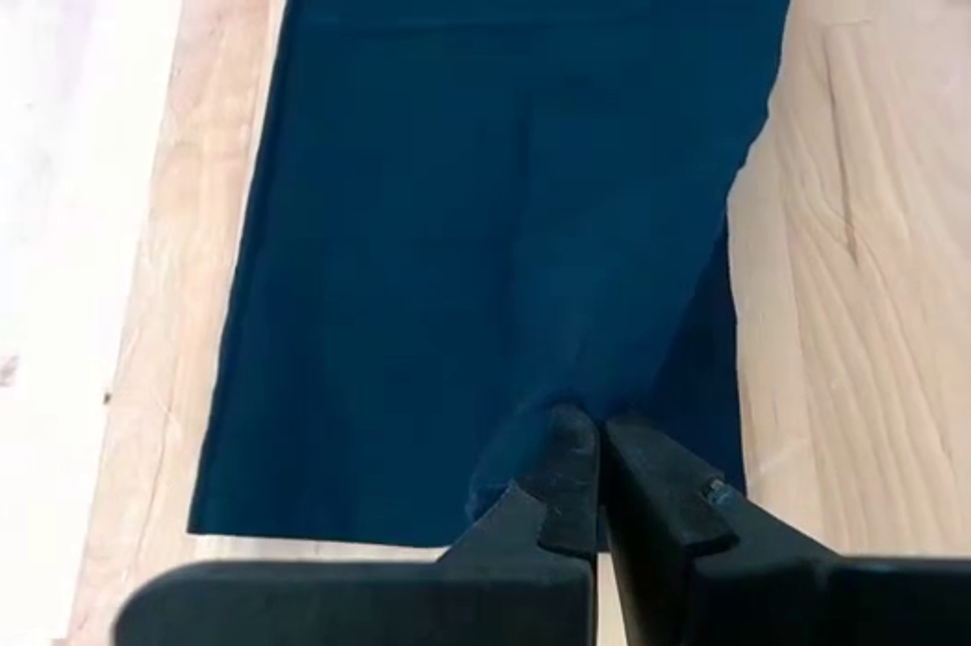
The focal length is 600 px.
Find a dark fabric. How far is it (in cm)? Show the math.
Position in the image: (484, 274)
Edge pixels: (243, 244), (727, 288)
Apparent span = √((727 - 243)² + (288 - 244)²) = 486 px
True span ≈ 20.6 cm
Distance from the camera = focal length · true span / apparent span = 600 · 20.6 / 486 = 25.4 cm
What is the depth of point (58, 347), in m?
0.26
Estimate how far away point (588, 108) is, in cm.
26.4
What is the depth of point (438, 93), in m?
0.27
